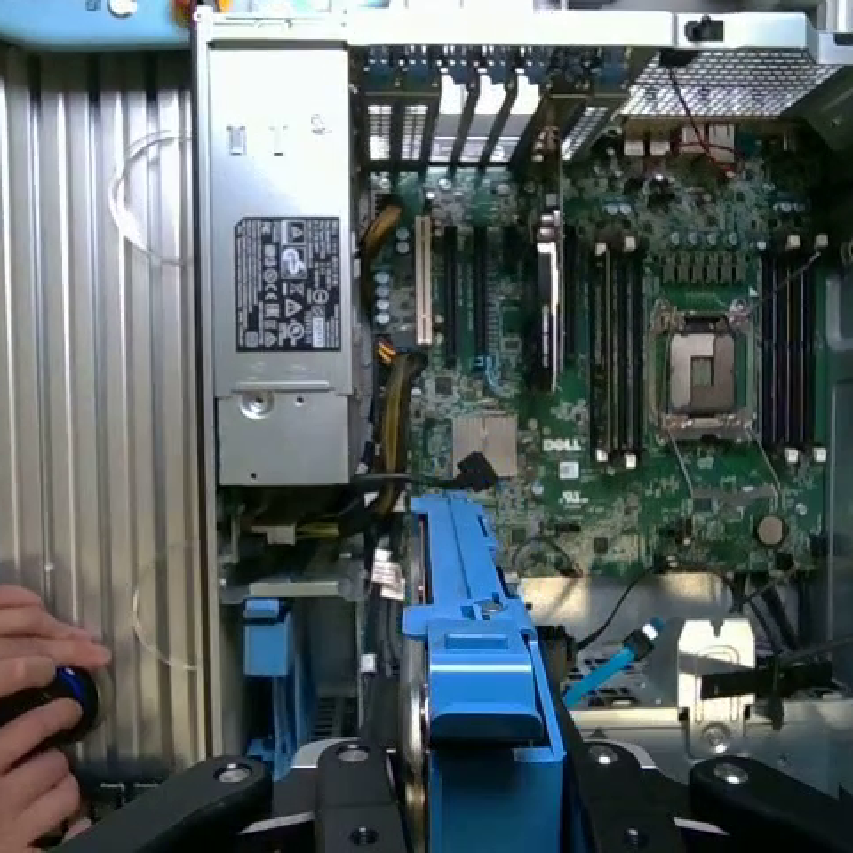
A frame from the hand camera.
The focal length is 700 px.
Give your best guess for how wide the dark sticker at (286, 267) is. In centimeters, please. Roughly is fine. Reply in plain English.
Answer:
From the image, the width of the dark sticker at (286, 267) is estimated at 5 cm.
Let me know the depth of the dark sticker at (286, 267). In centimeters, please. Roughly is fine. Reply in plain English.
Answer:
From where the picture was taken, the dark sticker at (286, 267) is about 33 cm away.
